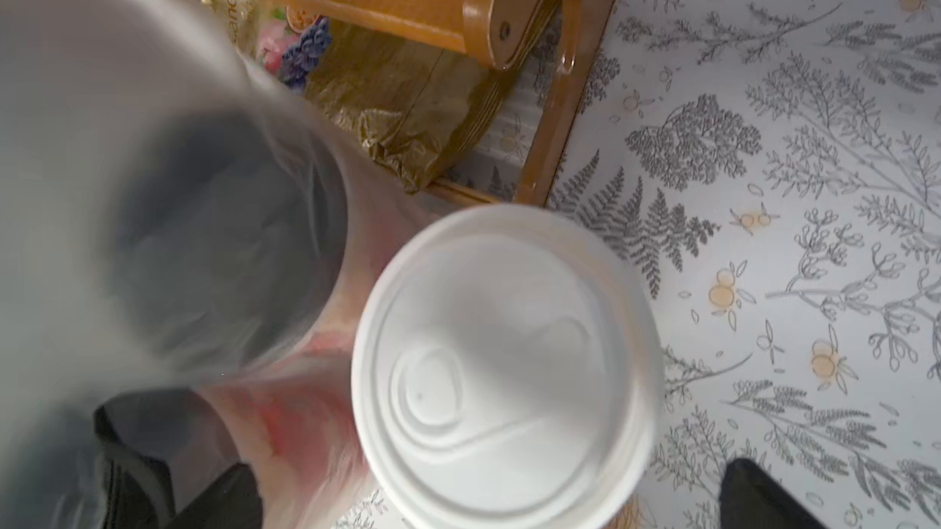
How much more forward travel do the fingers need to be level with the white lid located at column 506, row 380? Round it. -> 4 cm.
